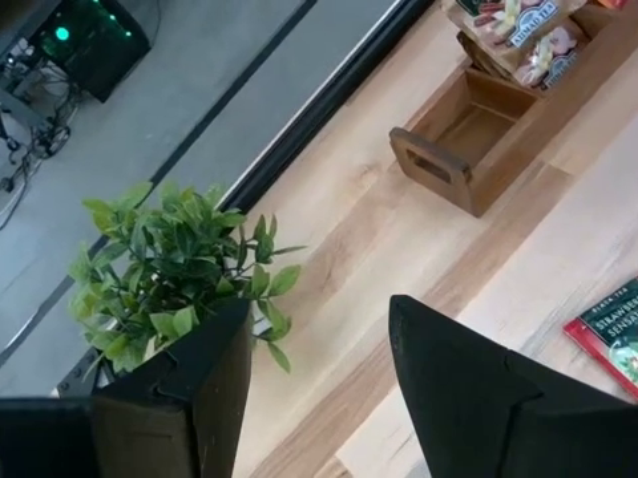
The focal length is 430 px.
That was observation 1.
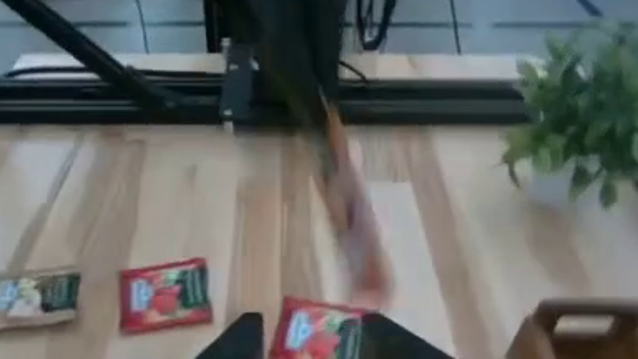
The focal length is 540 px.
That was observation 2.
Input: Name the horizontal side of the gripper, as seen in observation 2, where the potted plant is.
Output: Right
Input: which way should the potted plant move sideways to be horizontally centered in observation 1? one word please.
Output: Right
